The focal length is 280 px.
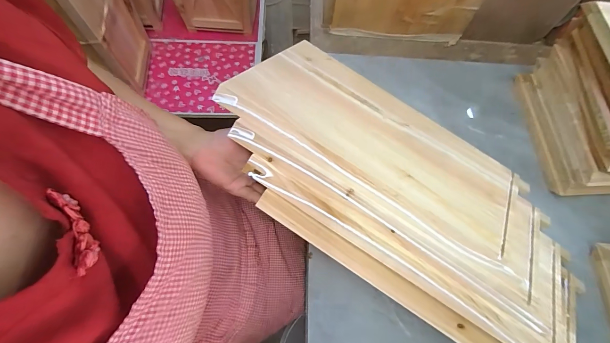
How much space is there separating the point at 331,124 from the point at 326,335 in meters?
0.30

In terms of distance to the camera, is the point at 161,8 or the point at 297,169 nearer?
the point at 297,169

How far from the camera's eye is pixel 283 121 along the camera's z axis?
395 millimetres

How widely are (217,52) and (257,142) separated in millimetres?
649

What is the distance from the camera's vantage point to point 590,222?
1.549ft

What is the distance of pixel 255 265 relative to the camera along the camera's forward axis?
49.6 centimetres

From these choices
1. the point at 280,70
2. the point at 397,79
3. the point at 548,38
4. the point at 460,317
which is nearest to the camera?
the point at 460,317

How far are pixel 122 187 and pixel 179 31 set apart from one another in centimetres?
92.7

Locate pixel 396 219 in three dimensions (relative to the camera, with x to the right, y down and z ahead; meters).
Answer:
(0.115, 0.061, 0.358)

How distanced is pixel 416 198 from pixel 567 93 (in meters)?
0.37

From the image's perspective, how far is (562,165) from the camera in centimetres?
48.1

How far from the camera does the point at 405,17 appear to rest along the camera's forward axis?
576mm

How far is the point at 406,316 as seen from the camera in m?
0.41

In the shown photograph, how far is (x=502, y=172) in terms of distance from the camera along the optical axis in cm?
43.5

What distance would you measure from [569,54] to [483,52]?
0.565 ft

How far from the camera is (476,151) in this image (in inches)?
17.74

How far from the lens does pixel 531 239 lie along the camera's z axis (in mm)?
393

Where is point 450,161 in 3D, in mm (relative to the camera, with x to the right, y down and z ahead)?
(217, -15, 423)

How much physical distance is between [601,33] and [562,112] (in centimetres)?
12.7

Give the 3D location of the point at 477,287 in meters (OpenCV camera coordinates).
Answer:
(0.206, 0.138, 0.338)

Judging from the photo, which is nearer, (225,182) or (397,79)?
(225,182)

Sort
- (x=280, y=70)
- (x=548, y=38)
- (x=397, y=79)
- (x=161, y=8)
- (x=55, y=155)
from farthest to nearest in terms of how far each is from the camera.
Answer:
1. (x=161, y=8)
2. (x=548, y=38)
3. (x=397, y=79)
4. (x=280, y=70)
5. (x=55, y=155)

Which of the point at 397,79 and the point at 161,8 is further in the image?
the point at 161,8
